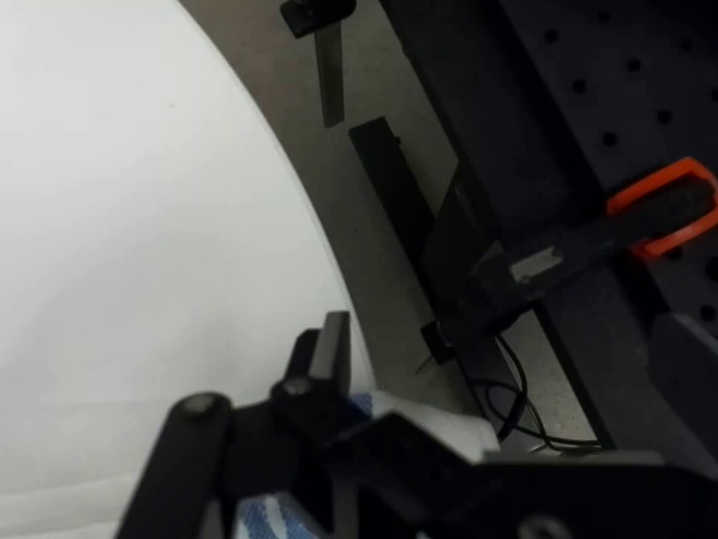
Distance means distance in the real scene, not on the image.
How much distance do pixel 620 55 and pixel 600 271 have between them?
0.10 meters

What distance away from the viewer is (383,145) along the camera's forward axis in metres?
0.98

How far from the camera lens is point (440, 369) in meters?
0.95

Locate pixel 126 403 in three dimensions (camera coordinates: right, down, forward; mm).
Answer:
(-91, 53, 223)

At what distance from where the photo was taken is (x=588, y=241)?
18.1 cm

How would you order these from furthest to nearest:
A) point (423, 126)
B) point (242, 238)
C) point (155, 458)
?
1. point (423, 126)
2. point (242, 238)
3. point (155, 458)

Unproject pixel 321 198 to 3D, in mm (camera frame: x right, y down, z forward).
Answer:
(-69, -132, 1025)

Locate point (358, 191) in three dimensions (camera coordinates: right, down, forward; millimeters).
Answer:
(0, -146, 1028)

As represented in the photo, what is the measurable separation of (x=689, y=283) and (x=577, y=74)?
10.0 centimetres

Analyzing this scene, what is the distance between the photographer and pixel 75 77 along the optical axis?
253mm

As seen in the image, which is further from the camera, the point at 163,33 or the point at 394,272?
the point at 394,272

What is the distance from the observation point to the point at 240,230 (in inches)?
9.35

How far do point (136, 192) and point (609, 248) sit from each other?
192mm

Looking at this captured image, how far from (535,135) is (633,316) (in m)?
0.09

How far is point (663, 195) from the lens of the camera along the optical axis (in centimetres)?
20.4

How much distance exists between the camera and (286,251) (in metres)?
0.23

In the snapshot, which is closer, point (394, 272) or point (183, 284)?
point (183, 284)

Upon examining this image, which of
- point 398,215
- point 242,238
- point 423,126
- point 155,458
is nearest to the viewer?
point 155,458

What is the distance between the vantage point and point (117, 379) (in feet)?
0.74

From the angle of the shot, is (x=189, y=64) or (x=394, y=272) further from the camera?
(x=394, y=272)

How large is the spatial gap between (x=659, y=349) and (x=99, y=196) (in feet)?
0.73

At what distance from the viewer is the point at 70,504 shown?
214 millimetres

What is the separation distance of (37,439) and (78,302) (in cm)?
5.4
